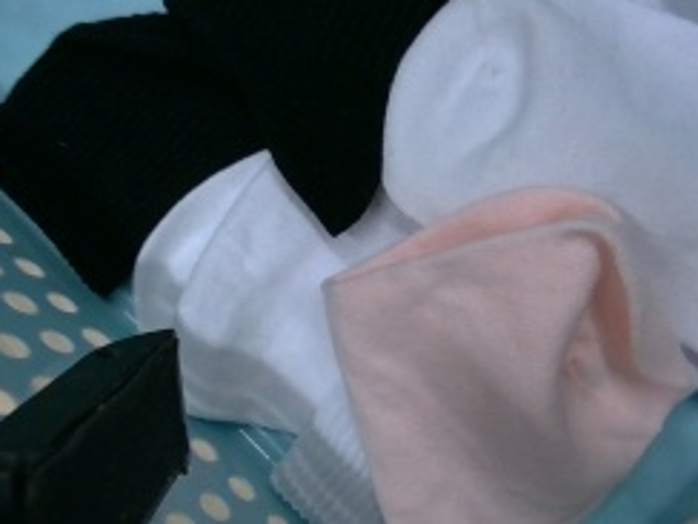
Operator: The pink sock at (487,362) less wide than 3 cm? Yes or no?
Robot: no
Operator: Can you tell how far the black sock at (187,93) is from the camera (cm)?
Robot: It's roughly 18.6 cm from the lens.
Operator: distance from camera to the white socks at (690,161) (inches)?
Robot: It's about 5.8 in away.
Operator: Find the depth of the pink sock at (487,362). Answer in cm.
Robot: Maybe 13.8 cm.
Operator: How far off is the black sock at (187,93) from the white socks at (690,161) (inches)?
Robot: I'd say 5.6 in.
